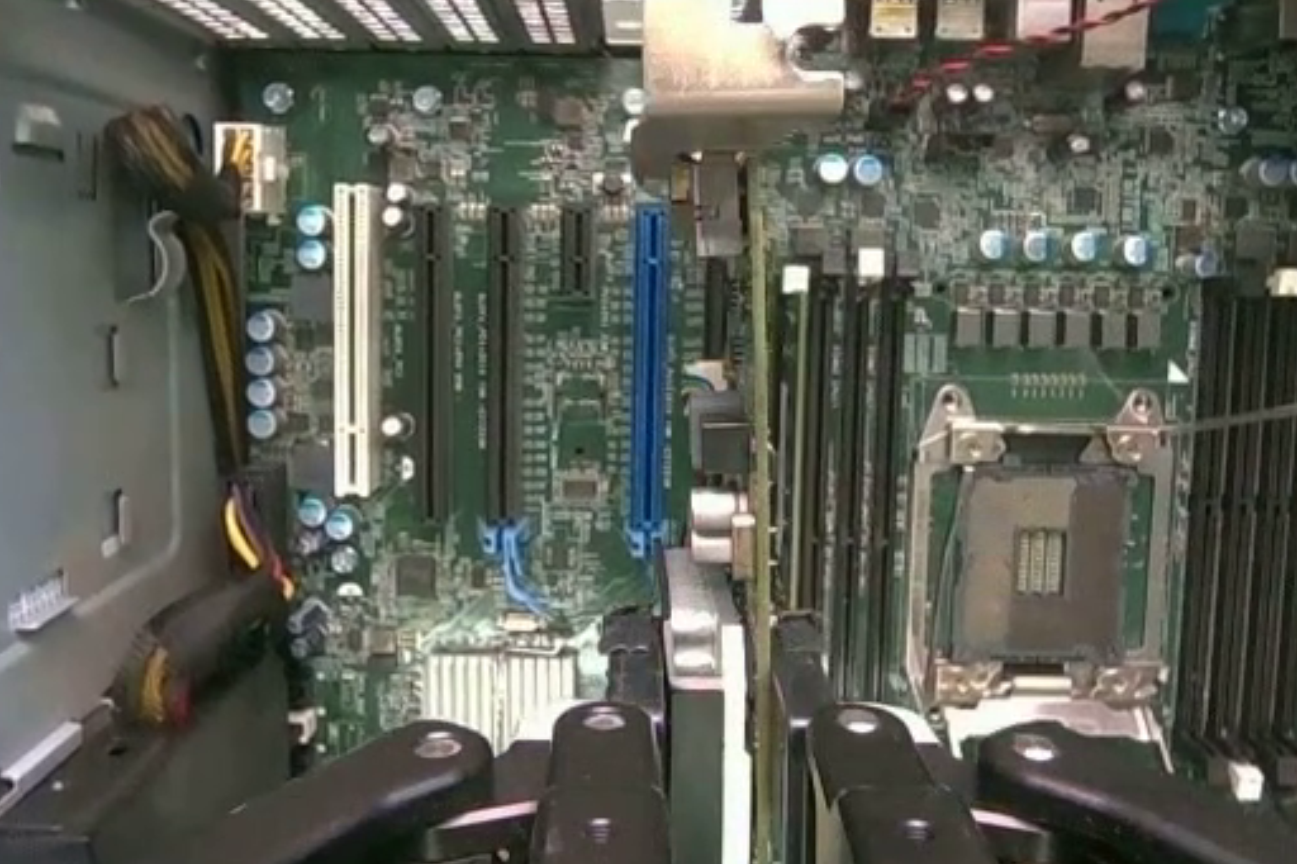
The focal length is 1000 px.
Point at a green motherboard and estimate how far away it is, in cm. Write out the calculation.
Location: (1001, 241)
Edge pixels: (273, 405), (1198, 351)
Size in the image = √((1198 - 273)² + (405 - 351)²) = 927 px
Real size ≈ 26.7 cm
Distance from the camera = focal length · real size / size in the image = 1000 · 26.7 / 927 = 28.8 cm
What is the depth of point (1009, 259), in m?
0.284
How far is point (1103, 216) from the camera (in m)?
0.284
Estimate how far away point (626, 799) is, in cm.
9.0
